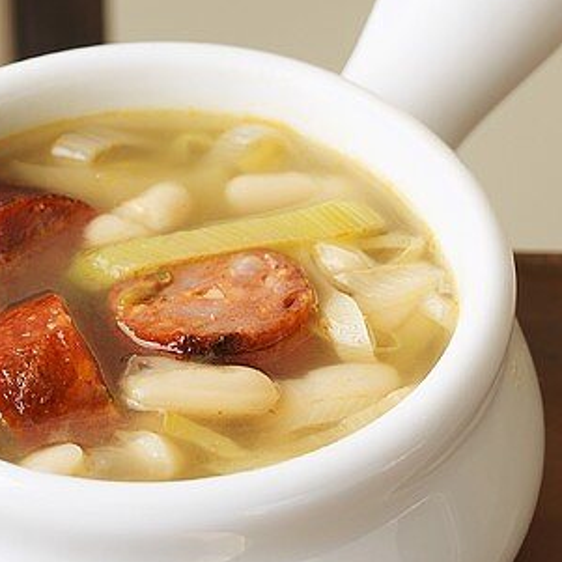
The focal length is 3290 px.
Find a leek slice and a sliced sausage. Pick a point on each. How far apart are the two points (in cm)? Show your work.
Leek slice: pixel (221, 241), depth ≈ 53.7 cm
Sliced sausage: pixel (217, 307), depth ≈ 52.3 cm
Offset in the image plane ≈ 1.0 cm
Depth offset = 53.7 - 52.3 = 1.4 cm
Total distance = sqrt(offset in the image plane^2 + depth offset^2) = sqrt(1.0^2 + 1.4^2) = 1.7 cm
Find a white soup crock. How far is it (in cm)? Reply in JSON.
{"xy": [247, 536], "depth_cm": 47.7}
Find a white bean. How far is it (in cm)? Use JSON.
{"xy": [196, 389], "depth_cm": 50.6}
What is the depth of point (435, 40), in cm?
57.7
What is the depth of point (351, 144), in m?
0.56
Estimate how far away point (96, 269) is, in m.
0.54
